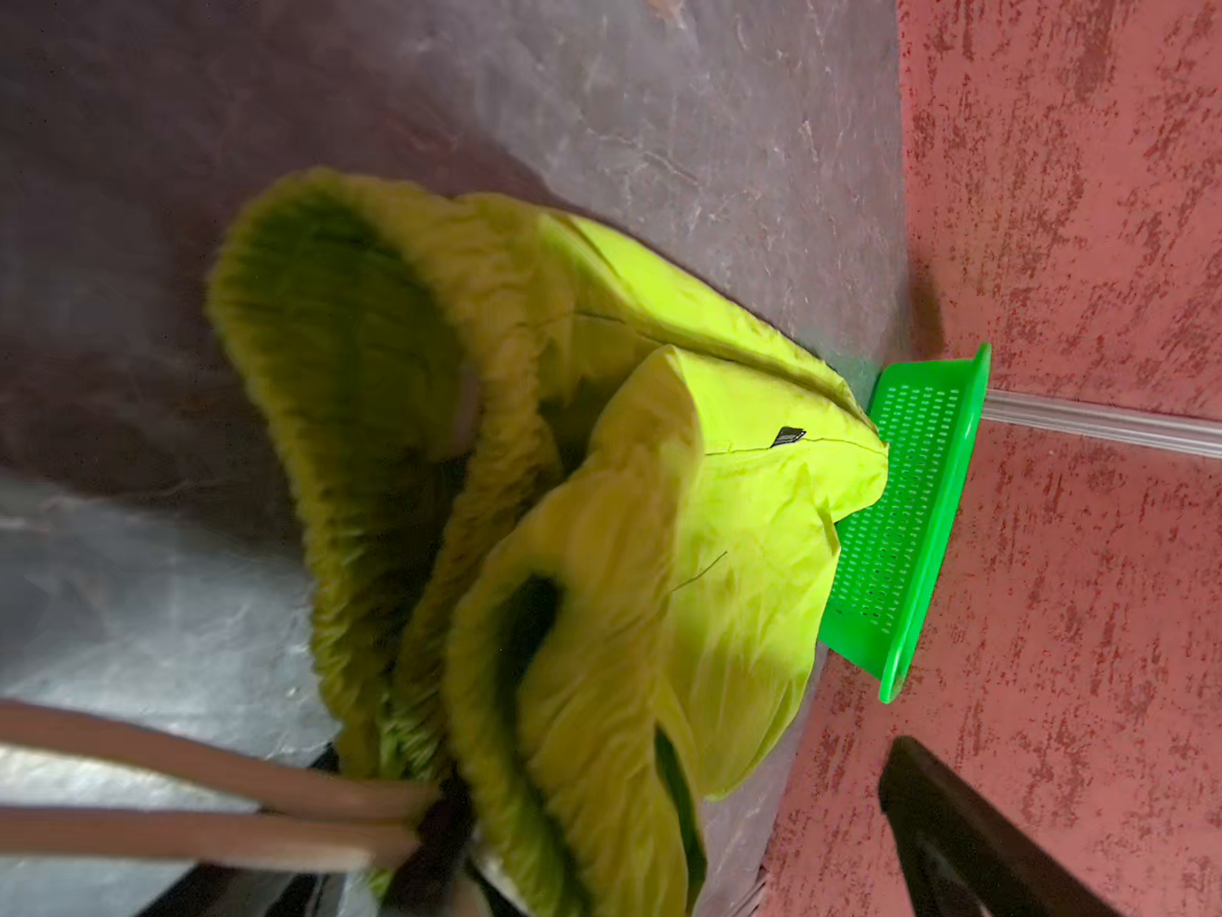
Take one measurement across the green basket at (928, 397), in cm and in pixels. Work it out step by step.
Actual size ~ 30.9 cm
Opposite edges: (855, 664), (940, 361)
Size in pixels = sqrt((940 - 855)**2 + (664 - 361)**2) = 315 px
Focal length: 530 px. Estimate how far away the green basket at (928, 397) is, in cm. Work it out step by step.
Distance from the camera = focal length * actual size / size in pixels = 530 * 30.9 / 315 = 52.0 cm
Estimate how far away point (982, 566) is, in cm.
77.2
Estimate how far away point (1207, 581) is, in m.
0.66
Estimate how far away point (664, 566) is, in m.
0.10
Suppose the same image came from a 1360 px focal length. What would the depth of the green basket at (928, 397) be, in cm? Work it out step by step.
Distance from the camera = focal length * actual size / size in pixels = 1360 * 30.9 / 315 = 133.4 cm
